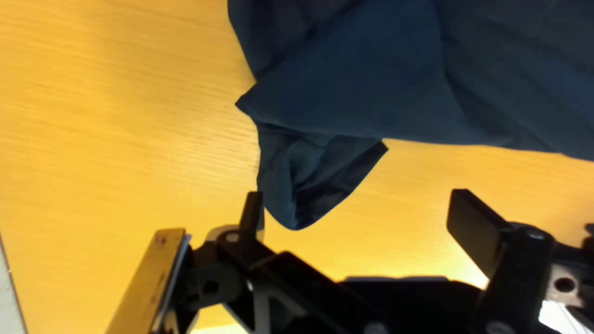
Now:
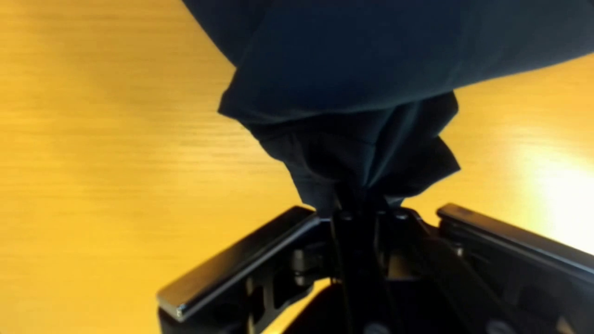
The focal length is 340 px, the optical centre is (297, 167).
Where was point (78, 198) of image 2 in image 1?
[119, 189]
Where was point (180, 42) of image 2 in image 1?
[224, 106]
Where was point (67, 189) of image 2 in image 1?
[113, 181]
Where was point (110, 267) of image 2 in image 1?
[124, 244]
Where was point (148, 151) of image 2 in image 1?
[180, 168]
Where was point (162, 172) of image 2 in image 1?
[186, 184]
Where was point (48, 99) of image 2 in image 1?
[123, 121]
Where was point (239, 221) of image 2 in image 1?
hidden
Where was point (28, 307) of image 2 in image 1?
[47, 262]
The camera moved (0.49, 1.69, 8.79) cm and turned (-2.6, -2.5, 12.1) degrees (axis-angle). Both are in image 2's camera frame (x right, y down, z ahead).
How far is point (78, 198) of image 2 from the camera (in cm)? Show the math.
Same point in image 1: (119, 189)
Lens distortion: small
Corrected for the turn = (119, 189) rotated by (2.6, 2.5, -12.1) degrees = (145, 208)
Disparity in x = 145 - 78 = 67 px
Pixels from centre = 145 - 297 = -152 px
Depth = (focal length * move right - pixels from centre * move ahead) / disparity = (340 * 0.49 - (-152) * 8.79) / 67 = (166.6 - (-1336.08)) / 67 = 1502.68 / 67 = 22.4 cm
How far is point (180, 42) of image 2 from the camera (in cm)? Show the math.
Same point in image 1: (224, 106)
Lens distortion: small
Corrected for the turn = (224, 106) rotated by (2.6, 2.5, -12.1) degrees = (226, 106)
Disparity in y = 106 - 42 = 64 px
Pixels from centre = 106 - 167 = -61 px
Depth = (focal length * move down - pixels from centre * move ahead) / disparity = (340 * 1.69 - (-61) * 8.79) / 64 = (574.6 - (-536.19)) / 64 = 1110.79 / 64 = 17.4 cm
